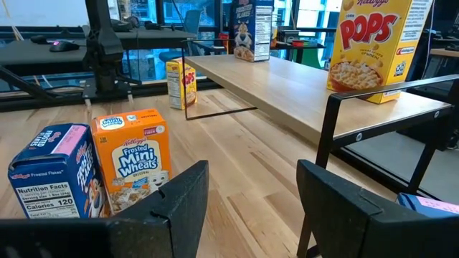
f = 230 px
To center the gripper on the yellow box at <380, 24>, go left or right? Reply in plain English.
Easy: right.
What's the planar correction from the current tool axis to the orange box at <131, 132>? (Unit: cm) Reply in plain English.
To line the gripper up with the orange box at <131, 132> in its own frame, it should move 12.0 cm to the left and 3.4 cm down.
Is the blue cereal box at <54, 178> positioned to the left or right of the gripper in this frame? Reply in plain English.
From what I can see, left.
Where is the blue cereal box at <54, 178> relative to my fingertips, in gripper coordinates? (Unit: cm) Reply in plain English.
The gripper should go 15.7 cm to the left, 4.7 cm down and 6.6 cm forward.
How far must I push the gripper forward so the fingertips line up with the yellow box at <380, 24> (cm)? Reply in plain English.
16.0 cm forward.
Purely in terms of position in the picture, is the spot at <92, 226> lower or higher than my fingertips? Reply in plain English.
The spot at <92, 226> is lower in the picture.
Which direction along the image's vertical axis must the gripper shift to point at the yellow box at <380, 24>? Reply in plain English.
That's a move up.
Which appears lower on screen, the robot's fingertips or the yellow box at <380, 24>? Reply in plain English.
In the photo, the robot's fingertips appear lower than the yellow box at <380, 24>.
